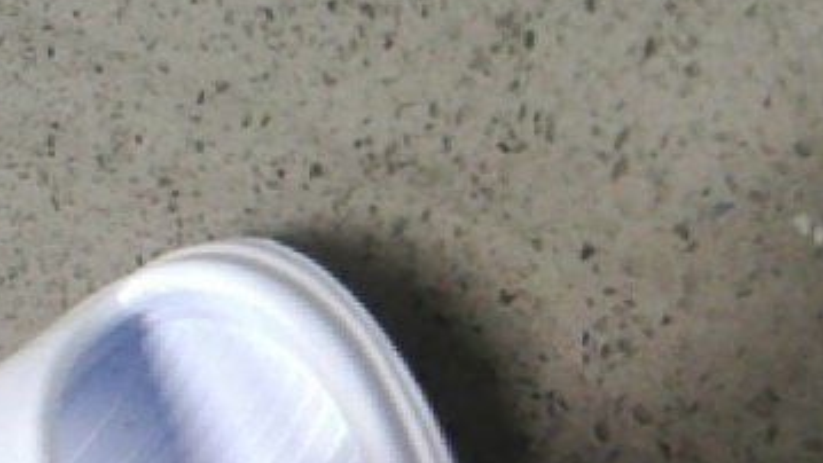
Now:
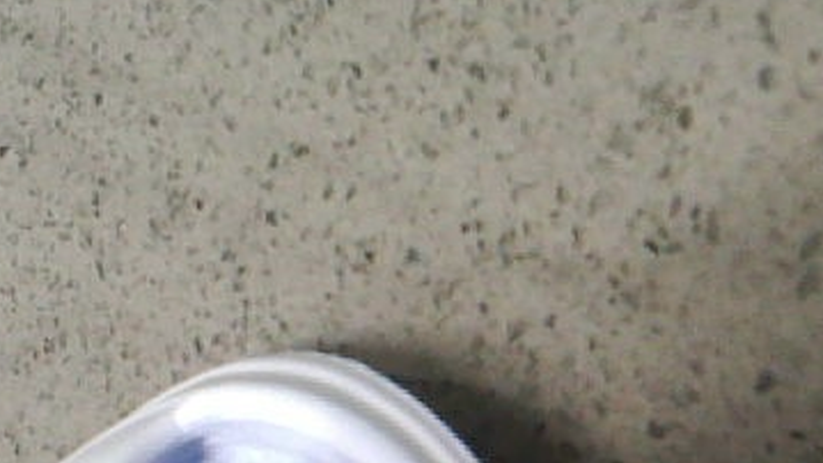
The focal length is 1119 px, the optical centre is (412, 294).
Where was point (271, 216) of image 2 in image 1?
[199, 145]
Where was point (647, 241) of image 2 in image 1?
[500, 143]
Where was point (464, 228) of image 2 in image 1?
[357, 143]
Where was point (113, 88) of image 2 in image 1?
[63, 41]
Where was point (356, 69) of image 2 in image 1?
[269, 14]
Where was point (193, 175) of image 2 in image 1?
[133, 114]
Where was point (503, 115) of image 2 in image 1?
[388, 46]
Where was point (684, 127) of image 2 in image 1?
[529, 47]
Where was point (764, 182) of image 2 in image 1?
[589, 88]
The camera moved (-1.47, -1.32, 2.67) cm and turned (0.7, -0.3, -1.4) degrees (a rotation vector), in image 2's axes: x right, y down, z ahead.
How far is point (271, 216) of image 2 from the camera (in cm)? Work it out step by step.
Same point in image 1: (199, 145)
Lens distortion: small
Corrected for the turn = (199, 145) rotated by (-0.7, 0.3, 1.4) degrees = (209, 154)
Shift in x = 209 - 271 = -62 px
Pixels from centre = 209 - 412 = -203 px
Depth = (focal length × move right - pixels from centre × move ahead) / shift = (1119 × (-1.47) - (-203) × 2.67) / (-62) = (-1644.93 - (-542.01)) / (-62) = -1102.92 / (-62) = 17.8 cm
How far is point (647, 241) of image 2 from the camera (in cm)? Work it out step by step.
Same point in image 1: (500, 143)
Lens distortion: small
Corrected for the turn = (500, 143) rotated by (-0.7, 0.3, 1.4) degrees = (509, 159)
Shift in x = 509 - 647 = -138 px
Pixels from centre = 509 - 412 = 97 px
Depth = (focal length × move right - pixels from centre × move ahead) / shift = (1119 × (-1.47) - 97 × 2.67) / (-138) = (-1644.93 - 258.99) / (-138) = -1903.92 / (-138) = 13.8 cm
